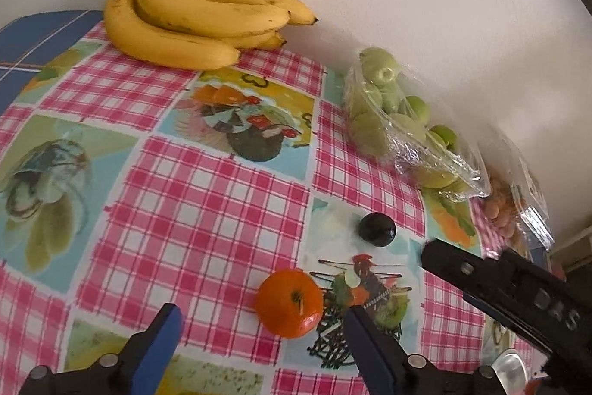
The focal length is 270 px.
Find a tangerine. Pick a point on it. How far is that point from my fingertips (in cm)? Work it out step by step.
Where the fingertips would meet: at (260, 303), depth ≈ 13.1 cm
Tangerine: at (288, 304), depth ≈ 12.9 cm
Forward = object depth - fingertip depth = 12.9 - 13.1 = -0.2 cm
Right of the fingertips ≈ 1.4 cm
Down from the fingertips ≈ 0.0 cm
Straight-line distance = √(forward² + right² + down²) = √((-0.2)² + 1.4² + 0.0²) = 1.4 cm
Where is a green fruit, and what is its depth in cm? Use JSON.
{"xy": [379, 65], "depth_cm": 20.1}
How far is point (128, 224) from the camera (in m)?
0.146
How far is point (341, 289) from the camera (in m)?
0.173
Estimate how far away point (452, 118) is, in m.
0.286
